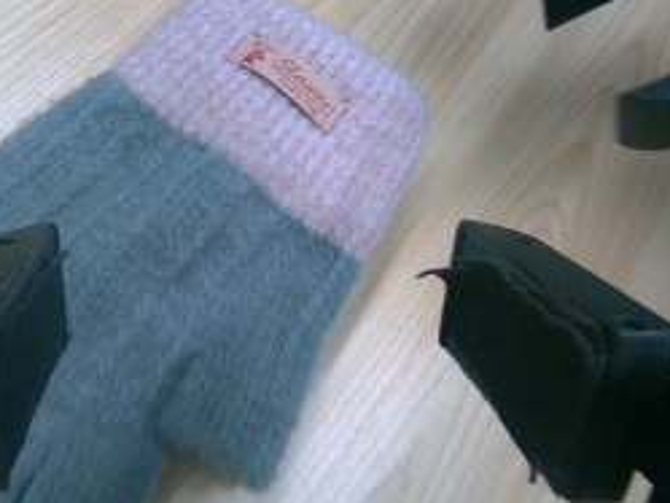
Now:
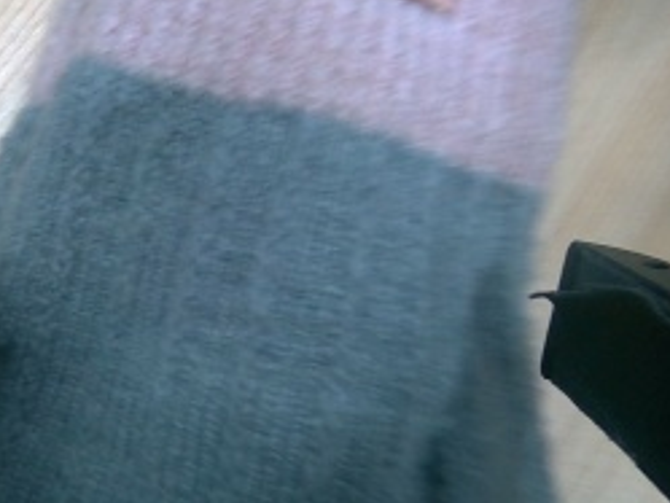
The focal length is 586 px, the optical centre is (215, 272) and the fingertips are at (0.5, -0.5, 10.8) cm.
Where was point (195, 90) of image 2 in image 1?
[160, 115]
